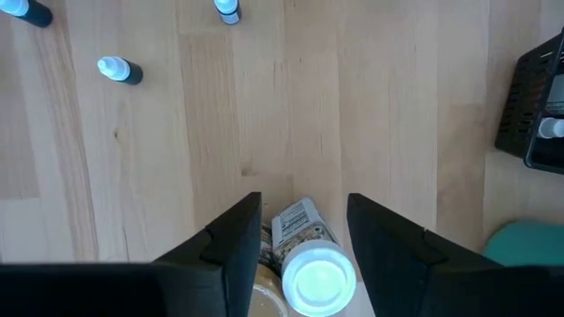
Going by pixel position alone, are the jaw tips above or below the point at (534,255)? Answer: above
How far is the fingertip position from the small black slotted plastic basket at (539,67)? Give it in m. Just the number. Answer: 0.253
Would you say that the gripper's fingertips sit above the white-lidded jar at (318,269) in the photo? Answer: yes
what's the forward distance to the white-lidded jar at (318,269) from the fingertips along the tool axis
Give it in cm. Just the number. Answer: 3.9
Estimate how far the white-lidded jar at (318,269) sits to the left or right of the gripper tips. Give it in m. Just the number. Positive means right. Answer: 0.012
